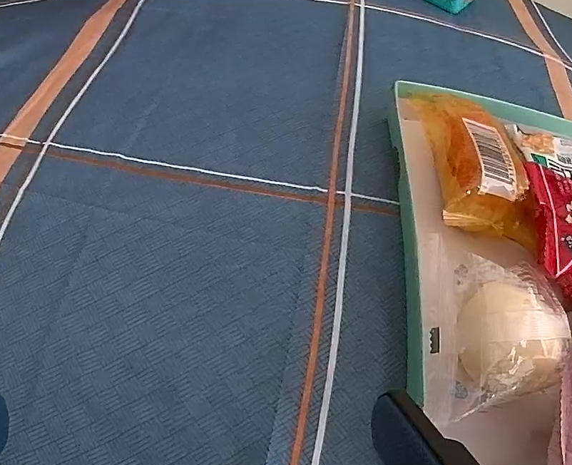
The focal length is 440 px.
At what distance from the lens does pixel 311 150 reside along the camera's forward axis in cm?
27.1

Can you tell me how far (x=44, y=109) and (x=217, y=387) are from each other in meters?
0.24

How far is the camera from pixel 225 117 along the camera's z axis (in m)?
0.28

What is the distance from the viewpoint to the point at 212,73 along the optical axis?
0.31m

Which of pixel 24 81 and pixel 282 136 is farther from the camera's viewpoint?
pixel 24 81

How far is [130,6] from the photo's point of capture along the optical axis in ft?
1.18

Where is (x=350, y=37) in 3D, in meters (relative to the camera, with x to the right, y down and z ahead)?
(0.060, -0.162, 0.340)

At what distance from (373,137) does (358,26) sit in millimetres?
136

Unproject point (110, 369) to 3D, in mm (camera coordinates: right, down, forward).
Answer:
(-81, 65, 188)

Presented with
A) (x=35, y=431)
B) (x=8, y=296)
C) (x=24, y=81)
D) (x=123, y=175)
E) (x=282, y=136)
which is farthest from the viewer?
(x=24, y=81)

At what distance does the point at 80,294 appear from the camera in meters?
0.21

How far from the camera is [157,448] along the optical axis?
17.1cm

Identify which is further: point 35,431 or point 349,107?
point 349,107

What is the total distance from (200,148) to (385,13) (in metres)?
0.24

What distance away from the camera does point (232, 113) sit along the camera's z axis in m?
0.28

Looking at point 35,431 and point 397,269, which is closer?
point 35,431

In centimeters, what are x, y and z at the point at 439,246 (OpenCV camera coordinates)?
(7.5, 0.6, 20.5)

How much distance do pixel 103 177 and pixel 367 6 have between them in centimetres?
29.3

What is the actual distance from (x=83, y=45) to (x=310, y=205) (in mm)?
250

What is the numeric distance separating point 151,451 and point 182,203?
13.5 centimetres

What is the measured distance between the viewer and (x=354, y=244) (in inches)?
9.33

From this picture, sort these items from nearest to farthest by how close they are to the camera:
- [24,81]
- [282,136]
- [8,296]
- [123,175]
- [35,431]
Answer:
[35,431] < [8,296] < [123,175] < [282,136] < [24,81]

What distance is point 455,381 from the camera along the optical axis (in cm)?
16.5
